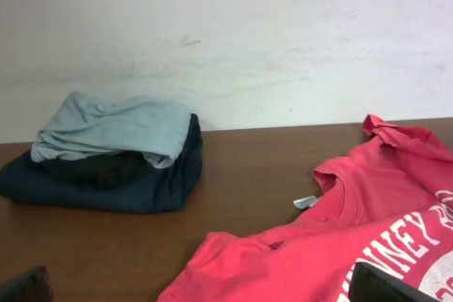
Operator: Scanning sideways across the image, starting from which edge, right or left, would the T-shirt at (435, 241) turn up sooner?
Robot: right
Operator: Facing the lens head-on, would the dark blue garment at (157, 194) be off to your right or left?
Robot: right
